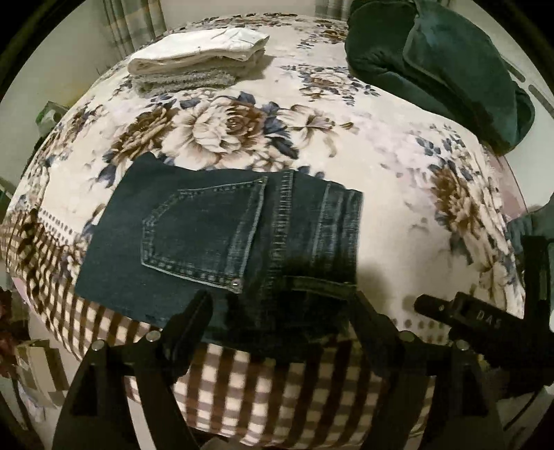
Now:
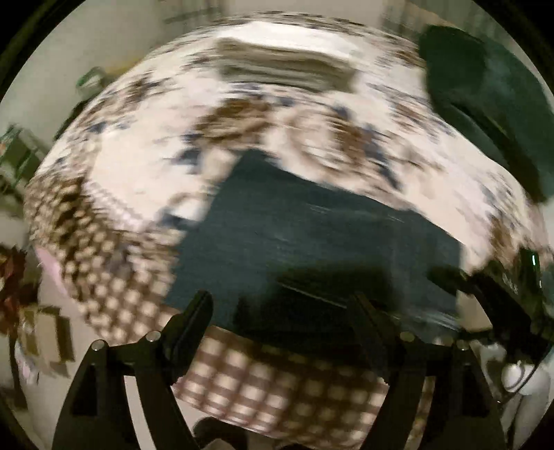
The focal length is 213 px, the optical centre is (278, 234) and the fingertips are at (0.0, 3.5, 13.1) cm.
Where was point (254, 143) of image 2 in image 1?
[154, 148]
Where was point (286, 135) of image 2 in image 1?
[185, 134]
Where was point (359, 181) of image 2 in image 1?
[250, 158]
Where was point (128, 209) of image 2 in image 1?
[66, 228]
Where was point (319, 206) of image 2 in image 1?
[188, 189]
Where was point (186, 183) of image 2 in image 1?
[103, 196]
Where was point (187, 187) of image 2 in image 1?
[103, 199]
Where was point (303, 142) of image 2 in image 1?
[196, 136]
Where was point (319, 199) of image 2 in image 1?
[189, 183]
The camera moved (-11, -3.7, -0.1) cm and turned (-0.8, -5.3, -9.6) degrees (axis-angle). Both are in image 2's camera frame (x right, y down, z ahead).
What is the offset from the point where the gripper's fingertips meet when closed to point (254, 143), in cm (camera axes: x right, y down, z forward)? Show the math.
Match in image 1: (154, 148)
Lens distortion: too large to triangulate
Depth ~ 29.8 cm
Right of the camera ~ -3.6 cm
Down from the camera ~ -13.7 cm
Offset = (right, down, depth) - fingertips = (-3.6, -13.7, 29.8) - (0.0, 3.5, 13.1) = (-3.6, -17.2, 16.7) cm
If I closed now, would that point be between the fingertips? no
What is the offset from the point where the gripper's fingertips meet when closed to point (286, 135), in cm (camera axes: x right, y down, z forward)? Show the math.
Match in image 1: (185, 134)
Lens distortion: too large to triangulate
Depth ~ 30.5 cm
Right of the camera ~ 1.2 cm
Down from the camera ~ -15.3 cm
Offset = (right, down, depth) - fingertips = (1.2, -15.3, 30.5) - (0.0, 3.5, 13.1) = (1.2, -18.8, 17.4) cm
If I closed now, would that point be between the fingertips? no
